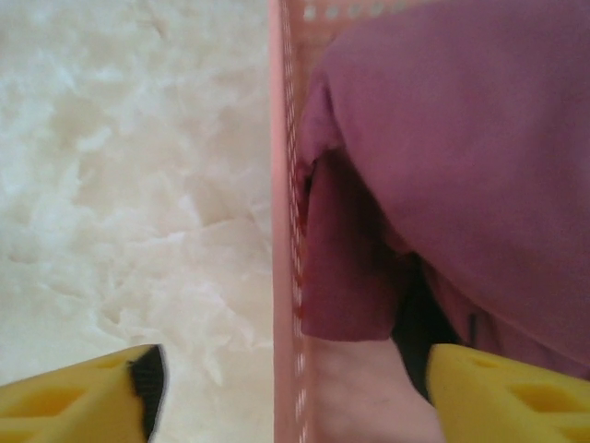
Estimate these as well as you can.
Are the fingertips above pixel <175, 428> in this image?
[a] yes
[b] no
a
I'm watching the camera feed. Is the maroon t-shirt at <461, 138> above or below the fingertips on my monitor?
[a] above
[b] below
a
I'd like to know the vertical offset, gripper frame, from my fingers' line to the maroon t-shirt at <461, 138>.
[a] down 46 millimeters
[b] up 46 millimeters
b
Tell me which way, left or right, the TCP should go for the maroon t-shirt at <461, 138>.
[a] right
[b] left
a
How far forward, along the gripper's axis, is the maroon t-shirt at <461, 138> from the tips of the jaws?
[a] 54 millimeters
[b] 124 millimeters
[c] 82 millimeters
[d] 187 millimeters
a
